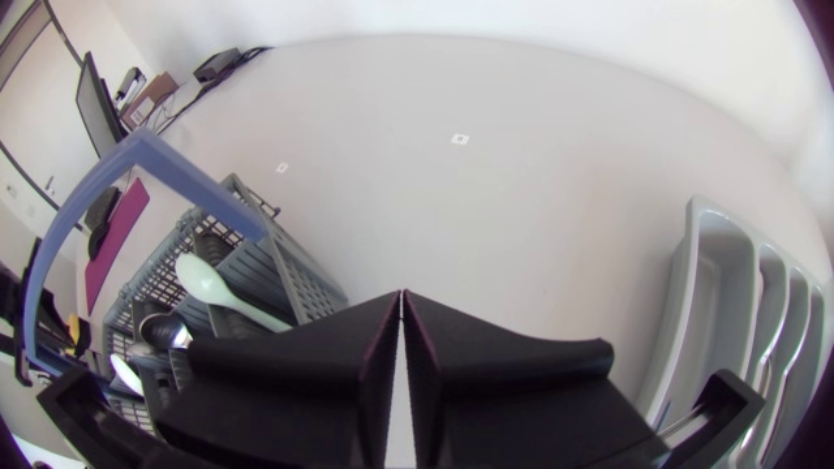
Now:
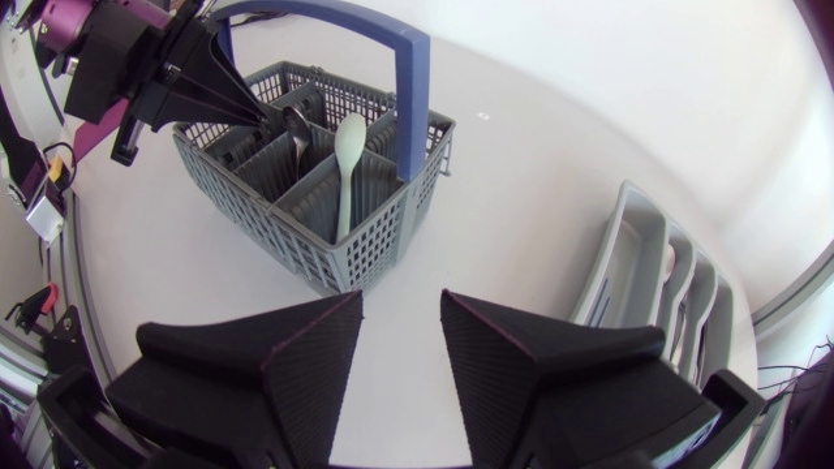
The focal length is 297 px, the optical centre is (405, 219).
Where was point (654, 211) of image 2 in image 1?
[738, 234]
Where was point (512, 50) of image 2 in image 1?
[480, 14]
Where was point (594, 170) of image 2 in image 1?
[640, 165]
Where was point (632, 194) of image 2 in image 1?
[707, 216]
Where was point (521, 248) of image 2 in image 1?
hidden
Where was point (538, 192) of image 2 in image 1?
[561, 255]
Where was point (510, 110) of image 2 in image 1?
[498, 109]
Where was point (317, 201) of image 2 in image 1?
hidden
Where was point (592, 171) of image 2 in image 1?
[637, 169]
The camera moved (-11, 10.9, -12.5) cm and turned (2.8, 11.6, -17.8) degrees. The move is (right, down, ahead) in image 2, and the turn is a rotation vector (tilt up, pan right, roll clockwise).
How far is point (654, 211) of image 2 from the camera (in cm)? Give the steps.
Match in image 1: (738, 234)
Lens distortion: too large to triangulate
Depth ≈ 29.5 cm
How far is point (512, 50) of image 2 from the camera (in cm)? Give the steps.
Match in image 1: (480, 14)
Lens distortion: too large to triangulate
Depth ≈ 58.9 cm
